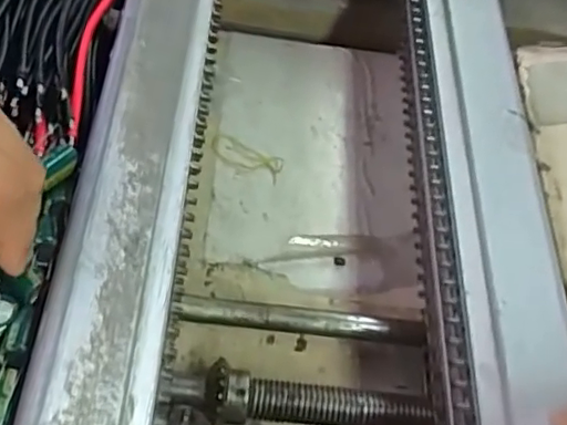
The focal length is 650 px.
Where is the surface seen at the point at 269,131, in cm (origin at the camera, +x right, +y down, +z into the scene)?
(-1.0, -6.0, 47.0)

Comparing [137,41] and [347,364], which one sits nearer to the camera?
[137,41]

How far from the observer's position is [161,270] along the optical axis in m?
0.29

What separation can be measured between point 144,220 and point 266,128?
0.636 ft

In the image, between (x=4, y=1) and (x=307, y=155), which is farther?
(x=307, y=155)

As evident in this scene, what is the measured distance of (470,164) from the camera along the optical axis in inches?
13.73

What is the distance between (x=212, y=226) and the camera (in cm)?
43.0

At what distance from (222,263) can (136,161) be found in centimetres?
12.7

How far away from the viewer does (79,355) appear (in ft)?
0.85

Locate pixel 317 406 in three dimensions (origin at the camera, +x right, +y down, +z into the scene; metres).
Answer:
(0.017, 0.100, 0.348)

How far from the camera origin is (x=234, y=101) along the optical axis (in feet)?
1.51

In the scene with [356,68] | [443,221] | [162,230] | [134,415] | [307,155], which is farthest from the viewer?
[356,68]

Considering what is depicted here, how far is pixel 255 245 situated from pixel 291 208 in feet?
0.12

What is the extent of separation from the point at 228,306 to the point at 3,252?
0.471ft

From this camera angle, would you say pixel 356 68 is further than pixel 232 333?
Yes

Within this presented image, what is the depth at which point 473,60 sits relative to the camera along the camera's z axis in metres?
0.38

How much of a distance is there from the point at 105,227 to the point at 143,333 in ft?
0.17

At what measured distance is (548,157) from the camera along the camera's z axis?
366 millimetres

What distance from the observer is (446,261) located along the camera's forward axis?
32.8 cm

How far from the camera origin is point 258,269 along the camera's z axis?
16.49 inches

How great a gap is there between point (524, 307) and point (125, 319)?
17.8cm

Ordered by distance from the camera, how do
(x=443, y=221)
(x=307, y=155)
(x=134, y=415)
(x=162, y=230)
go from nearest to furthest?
(x=134, y=415), (x=162, y=230), (x=443, y=221), (x=307, y=155)

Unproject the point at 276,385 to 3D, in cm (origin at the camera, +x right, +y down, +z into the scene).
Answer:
(-0.4, 9.0, 35.0)
